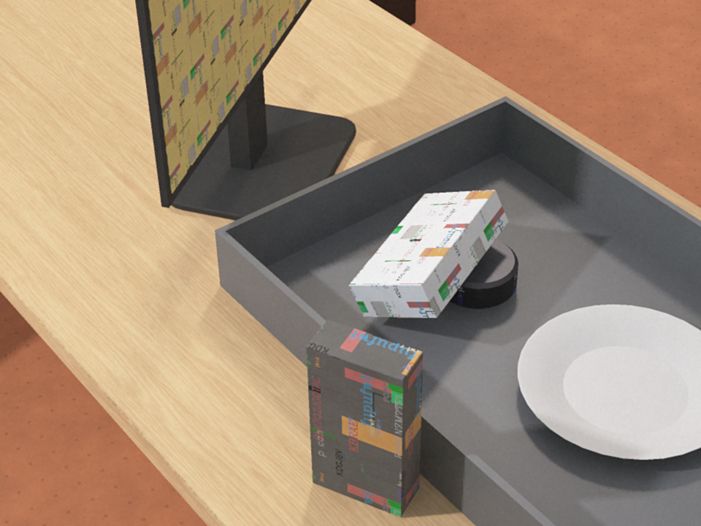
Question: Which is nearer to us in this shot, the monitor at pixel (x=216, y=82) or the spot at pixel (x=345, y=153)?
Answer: The monitor at pixel (x=216, y=82).

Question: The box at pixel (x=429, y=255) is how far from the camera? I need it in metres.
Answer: 1.36 metres.

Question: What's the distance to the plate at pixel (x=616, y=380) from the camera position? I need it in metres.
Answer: 1.34 metres.

